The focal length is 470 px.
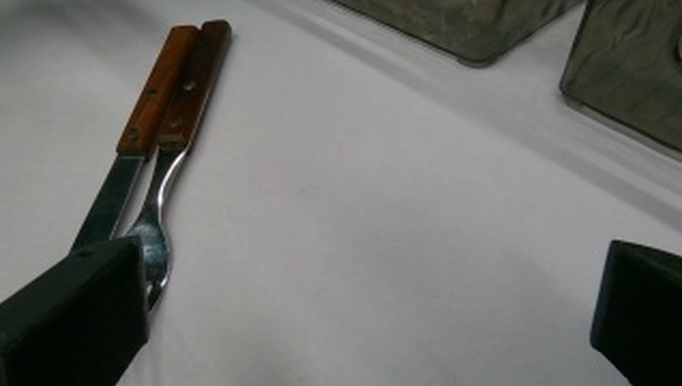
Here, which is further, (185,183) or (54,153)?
(54,153)

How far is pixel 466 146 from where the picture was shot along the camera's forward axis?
0.188m

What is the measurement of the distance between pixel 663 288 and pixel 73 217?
0.629ft

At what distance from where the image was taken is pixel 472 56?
220 millimetres

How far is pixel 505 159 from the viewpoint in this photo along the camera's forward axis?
0.181 m

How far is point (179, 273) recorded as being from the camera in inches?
6.27

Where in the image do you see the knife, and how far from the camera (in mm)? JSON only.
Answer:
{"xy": [149, 93], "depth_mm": 218}

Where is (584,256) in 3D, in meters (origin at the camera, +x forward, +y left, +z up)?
(0.150, -0.077, -0.020)

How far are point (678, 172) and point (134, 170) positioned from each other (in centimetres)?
20.6

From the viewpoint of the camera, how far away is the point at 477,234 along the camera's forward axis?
15.9cm

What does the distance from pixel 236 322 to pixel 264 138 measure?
87 millimetres

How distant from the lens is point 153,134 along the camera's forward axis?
0.200 meters

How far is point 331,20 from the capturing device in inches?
10.37

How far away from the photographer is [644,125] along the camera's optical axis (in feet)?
0.596

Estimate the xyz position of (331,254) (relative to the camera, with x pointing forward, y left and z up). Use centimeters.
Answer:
(15.9, 0.4, -2.1)

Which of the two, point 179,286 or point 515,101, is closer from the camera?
point 179,286

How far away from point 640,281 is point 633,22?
0.427ft

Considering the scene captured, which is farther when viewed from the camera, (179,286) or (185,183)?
(185,183)

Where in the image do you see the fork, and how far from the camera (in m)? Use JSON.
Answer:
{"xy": [189, 88], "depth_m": 0.220}
